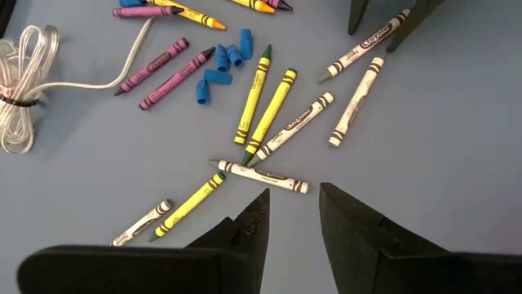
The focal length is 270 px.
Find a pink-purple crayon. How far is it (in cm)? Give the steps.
Pixel: (180, 45)
Edge pixels: (115, 95), (186, 40)
Span in the image = sqrt((186 - 115)^2 + (95 - 40)^2) = 90 px
Real span ≈ 9.1 cm
Depth = focal length * real span / span in the image = 270 * 9.1 / 90 = 27.3 cm
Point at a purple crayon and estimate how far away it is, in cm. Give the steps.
Pixel: (204, 56)
Edge pixels: (140, 108), (214, 48)
Span in the image = sqrt((214 - 140)^2 + (108 - 48)^2) = 95 px
Real span ≈ 9.1 cm
Depth = focal length * real span / span in the image = 270 * 9.1 / 95 = 25.9 cm
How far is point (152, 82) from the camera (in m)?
0.261
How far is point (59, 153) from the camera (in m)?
0.276
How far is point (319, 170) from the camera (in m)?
0.216
